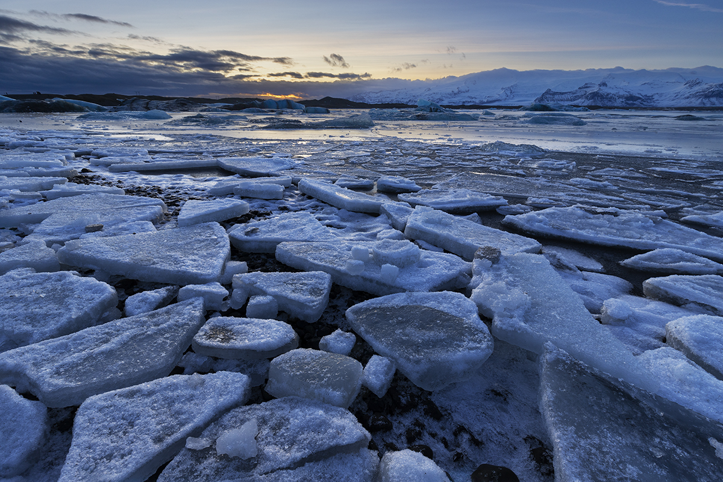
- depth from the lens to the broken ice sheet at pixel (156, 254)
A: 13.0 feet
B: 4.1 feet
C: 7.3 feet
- C
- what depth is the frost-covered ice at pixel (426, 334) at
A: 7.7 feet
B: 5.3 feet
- B
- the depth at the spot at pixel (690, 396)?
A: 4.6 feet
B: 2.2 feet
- A
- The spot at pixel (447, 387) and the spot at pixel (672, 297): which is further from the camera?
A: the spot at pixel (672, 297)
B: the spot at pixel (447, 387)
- A
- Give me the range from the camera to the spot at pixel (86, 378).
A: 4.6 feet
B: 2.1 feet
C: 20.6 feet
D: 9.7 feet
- A
